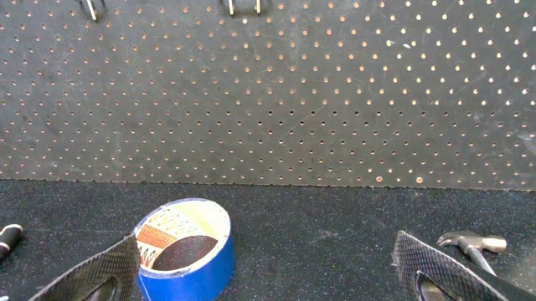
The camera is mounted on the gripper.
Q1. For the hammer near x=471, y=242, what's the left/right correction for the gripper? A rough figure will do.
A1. Right by 197 millimetres.

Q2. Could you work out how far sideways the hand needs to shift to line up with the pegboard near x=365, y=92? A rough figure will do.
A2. Right by 107 millimetres.

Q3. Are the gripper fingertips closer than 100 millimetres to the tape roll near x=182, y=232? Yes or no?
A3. No.

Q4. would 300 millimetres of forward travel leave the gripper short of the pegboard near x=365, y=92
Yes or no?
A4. No.

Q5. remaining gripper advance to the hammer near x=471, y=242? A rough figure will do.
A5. Around 121 millimetres.

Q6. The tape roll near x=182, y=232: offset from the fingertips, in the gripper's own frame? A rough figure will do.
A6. Left by 93 millimetres; down by 142 millimetres; forward by 145 millimetres.

